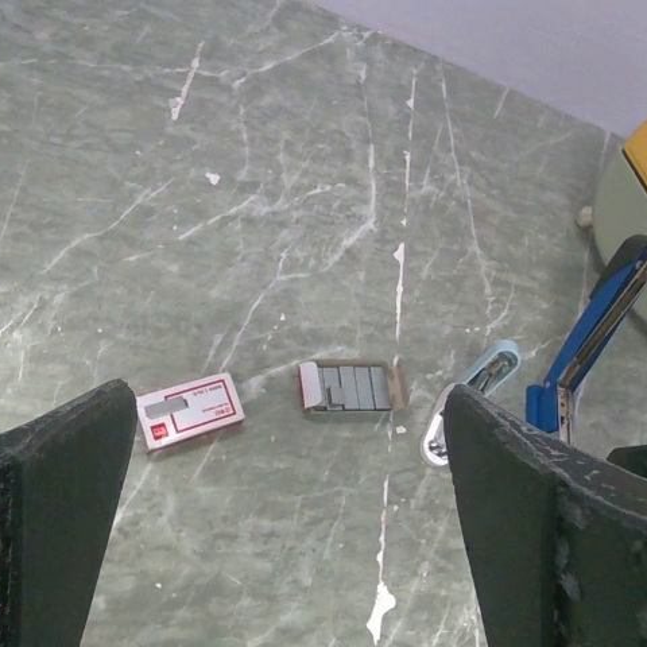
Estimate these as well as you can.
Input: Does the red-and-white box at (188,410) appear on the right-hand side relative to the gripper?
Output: nope
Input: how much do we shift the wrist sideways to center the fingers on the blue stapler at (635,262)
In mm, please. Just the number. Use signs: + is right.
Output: +255
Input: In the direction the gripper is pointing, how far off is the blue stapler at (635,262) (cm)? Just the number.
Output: 24.4
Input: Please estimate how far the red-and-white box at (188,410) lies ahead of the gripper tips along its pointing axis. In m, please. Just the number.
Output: 0.123
